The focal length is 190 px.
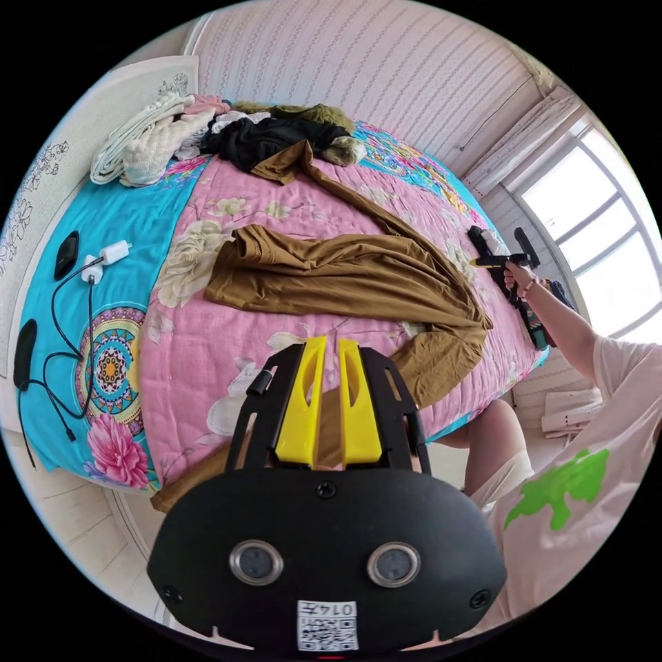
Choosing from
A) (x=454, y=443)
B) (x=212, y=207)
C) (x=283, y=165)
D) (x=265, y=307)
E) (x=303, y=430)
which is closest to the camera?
(x=303, y=430)

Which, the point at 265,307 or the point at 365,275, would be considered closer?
the point at 265,307

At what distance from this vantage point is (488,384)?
1.257 ft

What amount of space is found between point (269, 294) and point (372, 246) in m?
0.205

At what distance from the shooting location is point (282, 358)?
0.100 metres

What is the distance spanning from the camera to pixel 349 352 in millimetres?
108

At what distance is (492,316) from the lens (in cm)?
48.4

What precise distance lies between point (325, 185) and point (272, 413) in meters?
0.493

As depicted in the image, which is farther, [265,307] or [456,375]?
[456,375]

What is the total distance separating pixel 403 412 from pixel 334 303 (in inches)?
8.34

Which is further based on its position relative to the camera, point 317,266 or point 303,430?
point 317,266

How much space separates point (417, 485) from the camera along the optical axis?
0.147ft

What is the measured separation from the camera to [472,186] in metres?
1.309

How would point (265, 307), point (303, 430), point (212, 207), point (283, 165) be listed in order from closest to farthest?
point (303, 430) → point (265, 307) → point (212, 207) → point (283, 165)

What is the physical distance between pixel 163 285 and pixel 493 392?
2.374ft

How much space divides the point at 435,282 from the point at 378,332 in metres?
0.209

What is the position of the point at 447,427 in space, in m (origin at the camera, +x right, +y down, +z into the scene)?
(0.247, 0.199, 0.352)

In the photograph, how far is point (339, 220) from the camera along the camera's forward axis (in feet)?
1.179

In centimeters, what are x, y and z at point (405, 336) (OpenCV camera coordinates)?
(11.9, 0.1, 31.2)

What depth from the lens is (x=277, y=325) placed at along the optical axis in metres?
0.236

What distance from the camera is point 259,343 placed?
220 mm

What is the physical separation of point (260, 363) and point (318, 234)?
25.2 centimetres

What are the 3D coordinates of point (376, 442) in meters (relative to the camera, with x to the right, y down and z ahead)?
(0.015, 0.039, 0.064)
